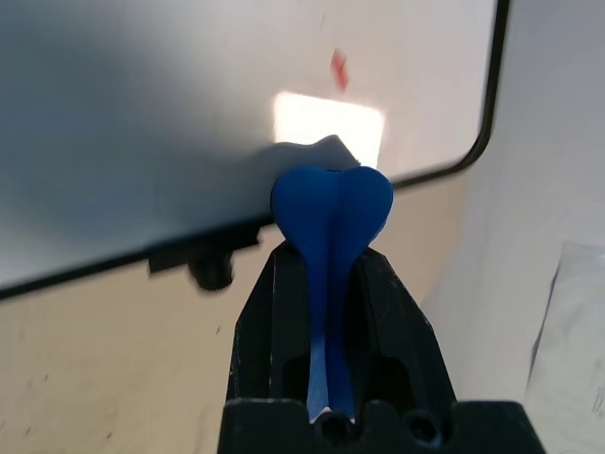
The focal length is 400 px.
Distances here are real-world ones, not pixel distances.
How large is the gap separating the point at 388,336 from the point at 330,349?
28mm

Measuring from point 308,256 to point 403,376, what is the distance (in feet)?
0.13

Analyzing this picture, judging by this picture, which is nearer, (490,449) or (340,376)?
(490,449)

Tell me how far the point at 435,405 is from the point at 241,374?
1.41 inches

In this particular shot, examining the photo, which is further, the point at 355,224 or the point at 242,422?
the point at 355,224

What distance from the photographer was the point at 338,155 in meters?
0.11

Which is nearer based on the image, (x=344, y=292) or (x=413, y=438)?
(x=413, y=438)

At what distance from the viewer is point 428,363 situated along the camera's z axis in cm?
7.9

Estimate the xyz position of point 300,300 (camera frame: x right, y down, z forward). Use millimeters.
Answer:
(0, 16, 90)

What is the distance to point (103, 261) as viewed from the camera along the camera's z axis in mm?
104

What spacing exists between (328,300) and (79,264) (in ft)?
0.21

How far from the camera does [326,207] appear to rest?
0.347 ft

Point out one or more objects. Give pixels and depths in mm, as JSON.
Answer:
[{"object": "eraser", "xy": [334, 200], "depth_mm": 106}]

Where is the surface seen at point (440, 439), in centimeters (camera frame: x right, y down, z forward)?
(2.2, 3.3, 6.3)

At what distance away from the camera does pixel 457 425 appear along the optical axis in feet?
0.21

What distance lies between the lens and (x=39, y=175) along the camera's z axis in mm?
87

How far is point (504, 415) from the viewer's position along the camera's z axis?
0.07m

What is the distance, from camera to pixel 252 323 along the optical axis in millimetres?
87
